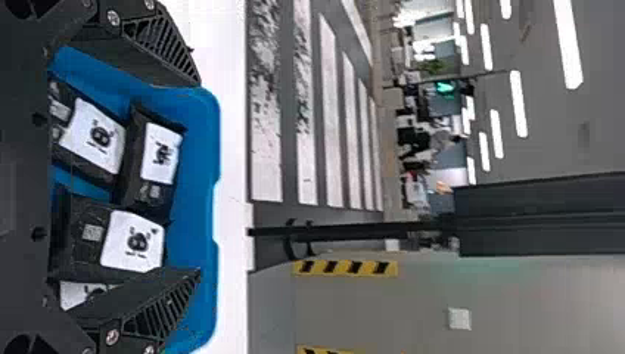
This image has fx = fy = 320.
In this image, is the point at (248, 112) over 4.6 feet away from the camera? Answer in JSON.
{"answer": true}

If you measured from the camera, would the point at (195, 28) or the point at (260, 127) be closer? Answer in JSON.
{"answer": "point at (195, 28)"}

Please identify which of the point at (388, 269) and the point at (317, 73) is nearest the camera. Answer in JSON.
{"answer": "point at (388, 269)"}

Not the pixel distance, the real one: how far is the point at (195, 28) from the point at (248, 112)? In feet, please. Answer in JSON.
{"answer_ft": 5.2}

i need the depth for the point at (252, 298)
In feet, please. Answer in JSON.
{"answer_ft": 6.4}

